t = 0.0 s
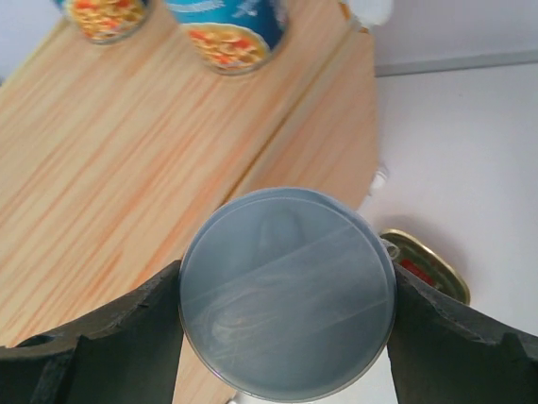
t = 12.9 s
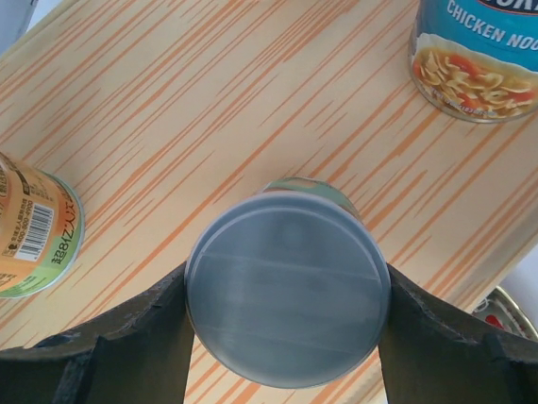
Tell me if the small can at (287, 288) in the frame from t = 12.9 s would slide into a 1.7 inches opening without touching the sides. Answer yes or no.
No.

